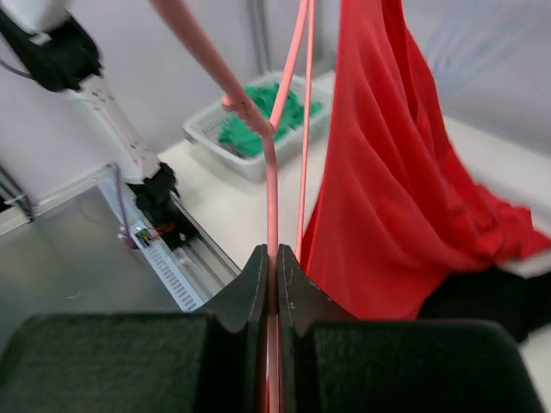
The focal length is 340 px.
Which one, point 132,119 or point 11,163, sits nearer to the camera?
point 11,163

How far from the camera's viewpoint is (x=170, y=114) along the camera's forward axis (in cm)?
95.0

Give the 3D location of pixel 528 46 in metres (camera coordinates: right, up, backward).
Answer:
(0.540, 0.354, -0.714)

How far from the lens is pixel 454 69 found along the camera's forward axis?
85.8 cm

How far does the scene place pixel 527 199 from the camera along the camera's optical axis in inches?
27.37

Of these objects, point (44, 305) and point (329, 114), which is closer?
point (44, 305)

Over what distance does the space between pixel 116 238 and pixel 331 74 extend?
851 millimetres

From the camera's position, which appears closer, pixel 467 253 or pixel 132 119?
pixel 467 253

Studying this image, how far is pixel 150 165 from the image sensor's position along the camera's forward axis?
63.1 cm

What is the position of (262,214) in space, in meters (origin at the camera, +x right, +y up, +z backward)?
(-0.032, -0.008, -0.748)

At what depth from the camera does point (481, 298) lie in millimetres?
539

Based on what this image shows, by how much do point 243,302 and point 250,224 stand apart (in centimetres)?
65.0

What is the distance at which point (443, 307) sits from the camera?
21.16 inches

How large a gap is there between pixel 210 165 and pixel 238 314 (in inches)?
32.97

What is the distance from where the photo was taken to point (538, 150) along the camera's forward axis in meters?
0.793

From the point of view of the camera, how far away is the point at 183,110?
96.9 cm

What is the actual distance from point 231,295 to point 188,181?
796mm

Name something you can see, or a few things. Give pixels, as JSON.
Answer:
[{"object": "pink wire", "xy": [271, 189]}]
